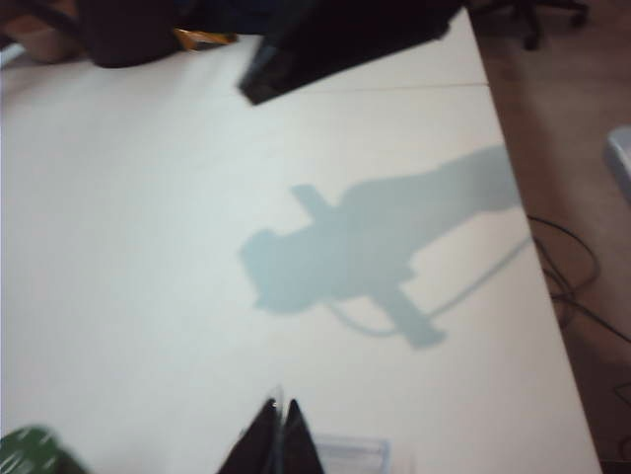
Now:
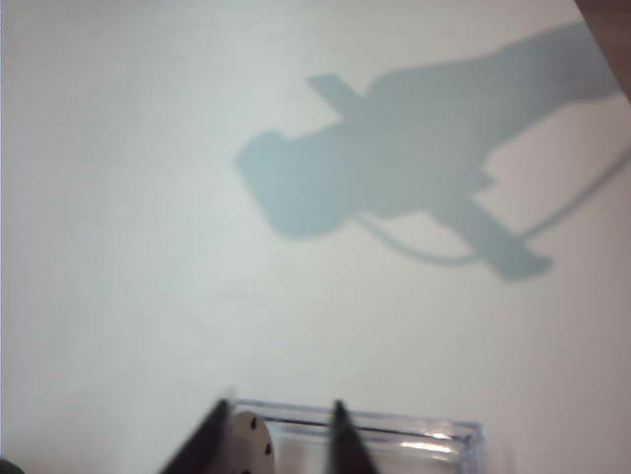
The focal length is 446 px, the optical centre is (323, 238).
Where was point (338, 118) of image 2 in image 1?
[312, 221]
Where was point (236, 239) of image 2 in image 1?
[236, 314]
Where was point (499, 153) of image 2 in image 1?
[423, 252]
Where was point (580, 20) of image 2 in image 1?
[501, 143]
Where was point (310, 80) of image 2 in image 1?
[294, 188]
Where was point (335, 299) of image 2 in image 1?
[302, 359]
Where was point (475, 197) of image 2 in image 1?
[403, 285]
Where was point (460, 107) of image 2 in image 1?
[401, 214]
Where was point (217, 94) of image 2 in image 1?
[225, 198]
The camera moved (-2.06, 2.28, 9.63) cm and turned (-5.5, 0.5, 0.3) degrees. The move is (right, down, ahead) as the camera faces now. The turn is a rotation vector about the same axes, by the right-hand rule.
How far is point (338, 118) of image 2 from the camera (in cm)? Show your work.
In image 1: (312, 221)
Lens distortion: small
Without the rotation = (312, 221) rotated by (5.5, -0.5, -0.3) degrees = (308, 178)
Disparity in y = 178 - 118 = 60 px
Pixels from centre = 178 - 238 = -60 px
Depth = (focal length · move down - pixels from centre · move ahead) / disparity = (446 · 2.28 - (-60) · 9.63) / 60 = (1016.88 - (-577.8)) / 60 = 1594.68 / 60 = 26.6 cm
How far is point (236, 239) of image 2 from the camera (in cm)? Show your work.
In image 1: (236, 314)
Lens distortion: small
Without the rotation = (236, 314) rotated by (5.5, -0.5, -0.3) degrees = (233, 271)
Disparity in y = 271 - 239 = 32 px
Pixels from centre = 271 - 238 = 33 px
Depth = (focal length · move down - pixels from centre · move ahead) / disparity = (446 · 2.28 - 33 · 9.63) / 32 = (1016.88 - 317.79) / 32 = 699.09 / 32 = 21.8 cm
